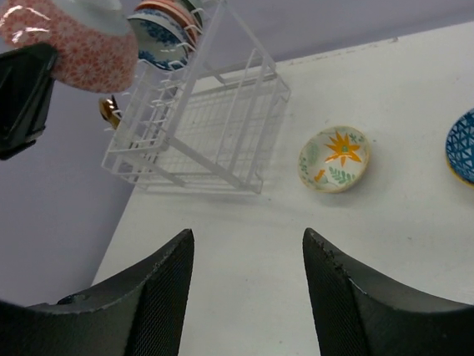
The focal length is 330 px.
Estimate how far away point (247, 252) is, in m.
0.610
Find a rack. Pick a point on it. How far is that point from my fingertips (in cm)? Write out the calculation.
Where the fingertips would meet: pixel (248, 226), depth ~ 14.9 cm
Rack: pixel (198, 129), depth ~ 87.2 cm
Forward = object depth - fingertip depth = 87.2 - 14.9 = 72.3 cm
Right of the fingertips ~ -14.1 cm
Down from the fingertips ~ -17.0 cm
Total distance = sqrt(forward**2 + right**2 + down**2) = sqrt(72.3**2 + (-14.1)**2 + (-17.0)**2) = 75.6 cm
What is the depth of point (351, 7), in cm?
61.1
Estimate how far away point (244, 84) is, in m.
0.767
